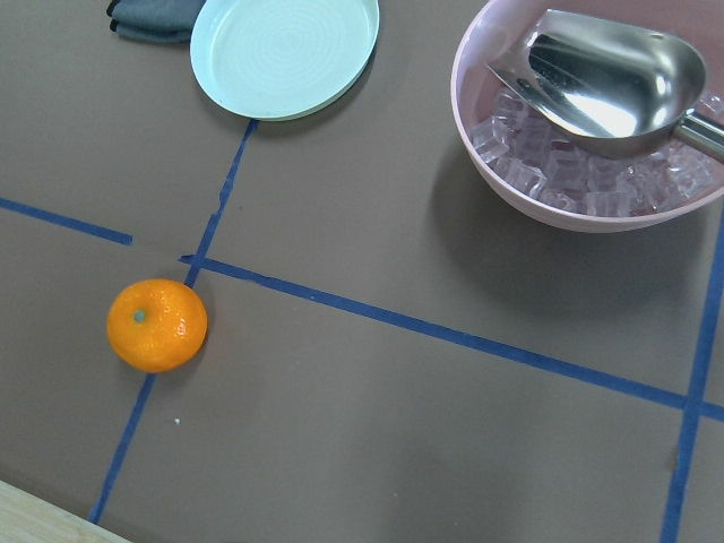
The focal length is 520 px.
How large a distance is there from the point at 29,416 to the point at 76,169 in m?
0.236

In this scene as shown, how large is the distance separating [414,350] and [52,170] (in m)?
0.402

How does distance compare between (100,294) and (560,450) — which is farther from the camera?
(100,294)

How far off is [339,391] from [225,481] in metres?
0.113

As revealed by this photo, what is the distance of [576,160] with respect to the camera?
36.5 centimetres

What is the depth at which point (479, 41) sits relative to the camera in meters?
0.369

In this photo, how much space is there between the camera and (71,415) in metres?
0.446

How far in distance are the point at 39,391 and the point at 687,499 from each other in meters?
0.514

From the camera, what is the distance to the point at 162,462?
16.53 inches

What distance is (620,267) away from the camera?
390mm

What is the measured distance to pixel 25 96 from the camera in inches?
21.80

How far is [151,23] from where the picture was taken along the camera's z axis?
53.7 cm

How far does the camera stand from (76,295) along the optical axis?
0.477m

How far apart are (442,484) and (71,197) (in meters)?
0.428

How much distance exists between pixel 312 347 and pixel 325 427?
6.2 centimetres

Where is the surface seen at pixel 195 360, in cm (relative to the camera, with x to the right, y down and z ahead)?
(-14.1, 7.6, 43.7)

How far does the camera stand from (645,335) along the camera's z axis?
1.228ft

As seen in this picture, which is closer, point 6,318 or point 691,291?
point 691,291

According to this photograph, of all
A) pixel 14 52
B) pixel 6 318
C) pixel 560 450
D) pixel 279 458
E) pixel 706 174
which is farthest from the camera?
pixel 14 52

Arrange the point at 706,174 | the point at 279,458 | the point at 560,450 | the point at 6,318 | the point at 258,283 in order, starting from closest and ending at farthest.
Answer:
the point at 706,174
the point at 560,450
the point at 279,458
the point at 258,283
the point at 6,318

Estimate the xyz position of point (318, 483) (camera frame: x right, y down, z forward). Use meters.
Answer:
(-0.034, 0.160, 0.392)

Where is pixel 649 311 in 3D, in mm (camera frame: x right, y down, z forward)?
(207, 30, 378)

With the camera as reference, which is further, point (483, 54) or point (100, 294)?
point (100, 294)
